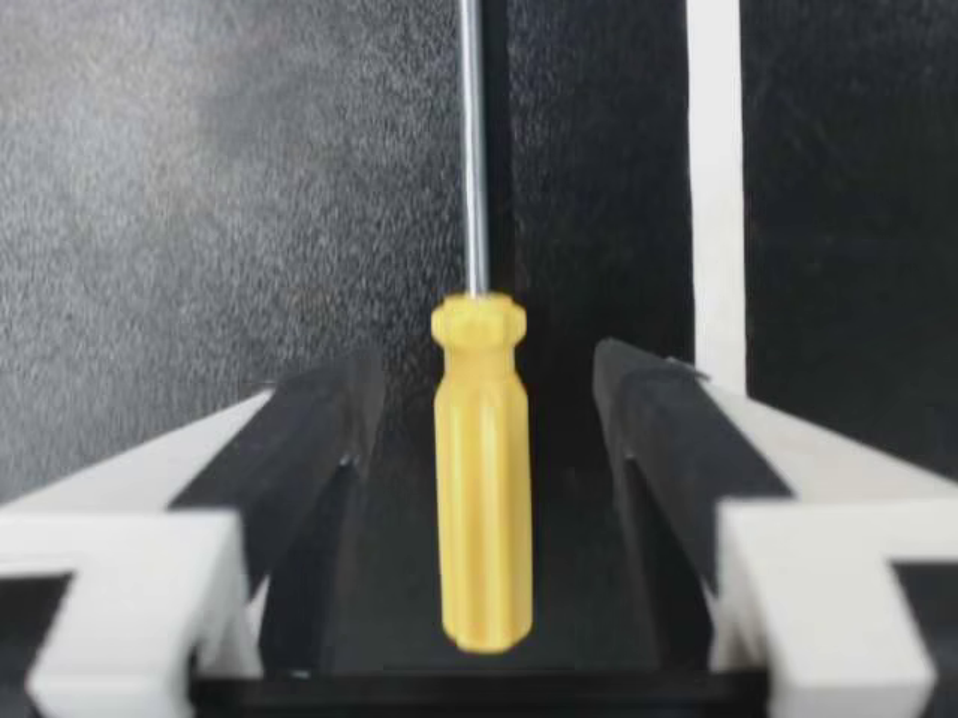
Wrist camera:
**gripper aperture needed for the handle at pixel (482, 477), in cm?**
1.7

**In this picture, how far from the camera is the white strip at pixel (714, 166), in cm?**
17.2

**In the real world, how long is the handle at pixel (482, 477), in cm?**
6.4

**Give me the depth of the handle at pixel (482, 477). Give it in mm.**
169

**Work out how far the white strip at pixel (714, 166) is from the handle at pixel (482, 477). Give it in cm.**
7.0

